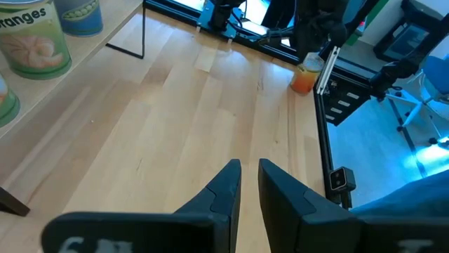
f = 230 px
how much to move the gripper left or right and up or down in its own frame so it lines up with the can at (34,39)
left: 224 millimeters and up: 64 millimeters
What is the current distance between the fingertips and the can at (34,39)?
289 millimeters
